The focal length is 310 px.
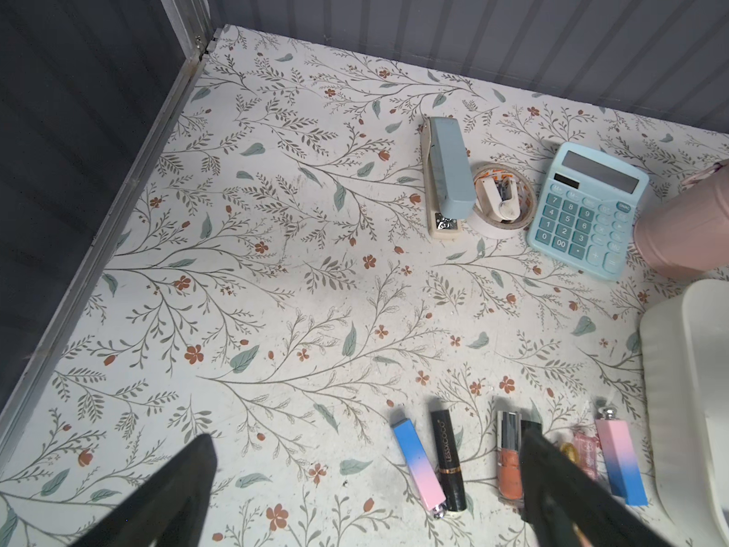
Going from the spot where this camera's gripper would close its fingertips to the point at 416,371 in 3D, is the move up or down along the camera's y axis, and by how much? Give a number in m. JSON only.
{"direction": "down", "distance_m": 0.046}

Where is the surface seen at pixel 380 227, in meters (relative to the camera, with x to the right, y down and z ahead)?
(0.020, -0.054, 0.381)

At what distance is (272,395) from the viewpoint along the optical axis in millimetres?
305

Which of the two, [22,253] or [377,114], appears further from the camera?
[377,114]

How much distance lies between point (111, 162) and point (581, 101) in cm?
70.1

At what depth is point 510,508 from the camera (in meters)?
0.29

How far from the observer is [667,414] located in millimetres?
300

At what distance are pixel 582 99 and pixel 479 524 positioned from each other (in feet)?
1.90

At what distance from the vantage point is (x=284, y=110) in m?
0.43

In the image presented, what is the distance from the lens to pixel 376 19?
450mm

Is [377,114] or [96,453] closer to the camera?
[96,453]

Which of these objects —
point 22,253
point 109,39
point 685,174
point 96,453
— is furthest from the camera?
point 685,174

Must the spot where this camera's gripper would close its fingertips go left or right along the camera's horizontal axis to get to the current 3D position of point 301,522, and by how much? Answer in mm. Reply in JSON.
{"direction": "left", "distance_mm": 56}

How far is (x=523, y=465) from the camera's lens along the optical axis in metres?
0.09

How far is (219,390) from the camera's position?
30.3 centimetres

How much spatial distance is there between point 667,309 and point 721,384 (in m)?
0.12

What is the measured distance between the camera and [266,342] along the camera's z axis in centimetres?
32.2

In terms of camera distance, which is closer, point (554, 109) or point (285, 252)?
point (285, 252)

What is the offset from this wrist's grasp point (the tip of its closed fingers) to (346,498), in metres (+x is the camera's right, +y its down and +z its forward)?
(-0.017, 0.143, 0.186)

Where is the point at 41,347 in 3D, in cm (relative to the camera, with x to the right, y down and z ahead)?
(-35.0, 7.4, 33.1)

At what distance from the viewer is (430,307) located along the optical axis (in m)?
0.35

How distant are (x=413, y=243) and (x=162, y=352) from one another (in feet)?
0.97

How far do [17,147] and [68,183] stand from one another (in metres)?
0.06

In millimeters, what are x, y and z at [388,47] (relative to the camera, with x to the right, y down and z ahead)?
(38, -333, 481)

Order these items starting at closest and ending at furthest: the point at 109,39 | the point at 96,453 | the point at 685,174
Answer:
the point at 96,453, the point at 109,39, the point at 685,174

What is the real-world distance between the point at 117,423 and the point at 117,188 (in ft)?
0.94

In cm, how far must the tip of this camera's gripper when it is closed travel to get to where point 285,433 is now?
23.4
